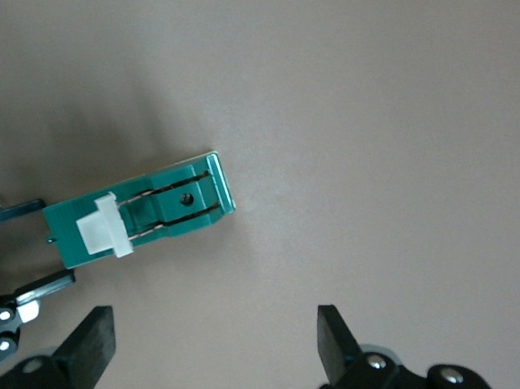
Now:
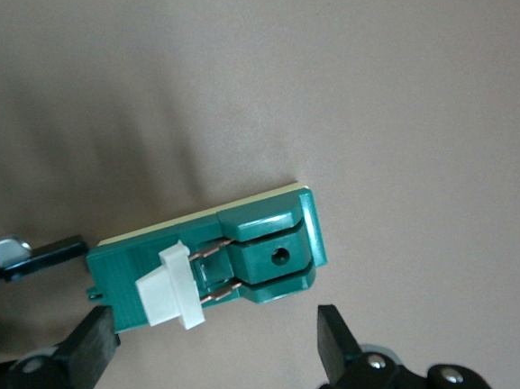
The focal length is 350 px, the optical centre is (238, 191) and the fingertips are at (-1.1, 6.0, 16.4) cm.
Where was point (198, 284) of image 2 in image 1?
[128, 224]
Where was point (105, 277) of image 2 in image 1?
[58, 224]
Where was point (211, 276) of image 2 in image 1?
[140, 221]
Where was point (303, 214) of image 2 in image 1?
[208, 169]
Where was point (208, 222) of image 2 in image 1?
[136, 179]
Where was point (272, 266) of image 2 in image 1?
[180, 208]
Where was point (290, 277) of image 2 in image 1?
[196, 215]
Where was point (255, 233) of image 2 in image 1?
[165, 182]
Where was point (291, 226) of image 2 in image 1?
[193, 176]
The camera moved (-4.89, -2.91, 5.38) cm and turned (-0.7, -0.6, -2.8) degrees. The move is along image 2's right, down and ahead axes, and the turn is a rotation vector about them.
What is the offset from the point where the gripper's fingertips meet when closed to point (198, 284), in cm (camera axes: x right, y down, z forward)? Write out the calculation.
In image 1: (128, 224)
Lens distortion: small
Corrected for the turn = (128, 224) rotated by (0.7, 0.6, 2.8) degrees = (131, 214)
Shift in y = 214 − 284 = -70 px
Pixels from centre = 214 − 191 = 23 px
Depth = (focal length × move down − pixels from centre × move ahead) / shift = (350 × (-2.91) − 23 × 5.38) / (-70) = (-1018.5 − 123.74) / (-70) = -1142.24 / (-70) = 16.3 cm
Right of the camera = (x − centre x) × depth / focal length = (198 − 238) × 16.3 / 350 = -1.9 cm
Down from the camera = (y − centre y) × depth / focal length = (284 − 191) × 16.3 / 350 = 4.3 cm
From the fingertips = (right, down, depth) − fingertips = (-1.9, 4.3, 16.3) − (-1.1, 6.0, 16.4) = (-0.8, -1.7, -0.1) cm
Between the fingers? maybe
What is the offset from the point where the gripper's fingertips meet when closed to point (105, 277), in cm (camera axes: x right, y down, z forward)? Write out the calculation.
In image 1: (58, 224)
Lens distortion: small
Corrected for the turn = (58, 224) rotated by (0.7, 0.6, 2.8) degrees = (61, 211)
Shift in y = 211 − 277 = -66 px
Pixels from centre = 211 − 191 = 20 px
Depth = (focal length × move down − pixels from centre × move ahead) / shift = (350 × (-2.91) − 20 × 5.38) / (-66) = (-1018.5 − 107.6) / (-66) = -1126.1 / (-66) = 17.1 cm
Right of the camera = (x − centre x) × depth / focal length = (105 − 238) × 17.1 / 350 = -6.5 cm
Down from the camera = (y − centre y) × depth / focal length = (277 − 191) × 17.1 / 350 = 4.2 cm
From the fingertips = (right, down, depth) − fingertips = (-6.5, 4.2, 17.1) − (-1.1, 6.0, 16.4) = (-5.4, -1.8, 0.7) cm
Between the fingers? no
